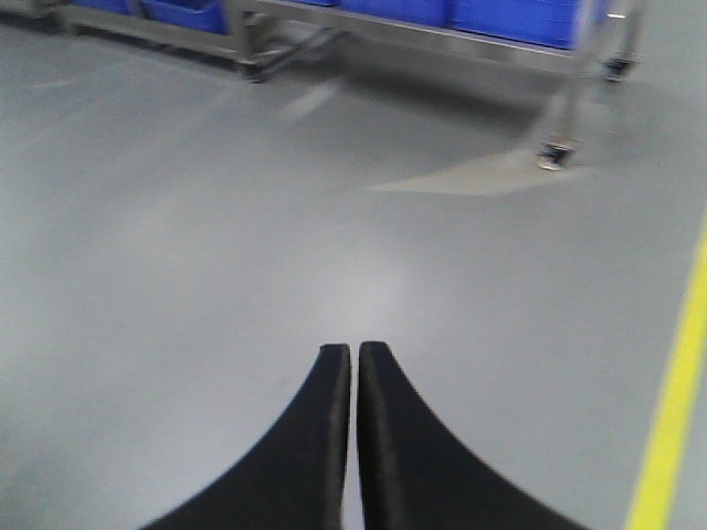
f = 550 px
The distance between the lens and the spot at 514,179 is 1.81 meters.
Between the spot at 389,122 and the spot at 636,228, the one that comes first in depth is the spot at 636,228.
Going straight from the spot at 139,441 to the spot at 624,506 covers 0.98 meters.
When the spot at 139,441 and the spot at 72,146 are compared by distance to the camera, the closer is the spot at 139,441.
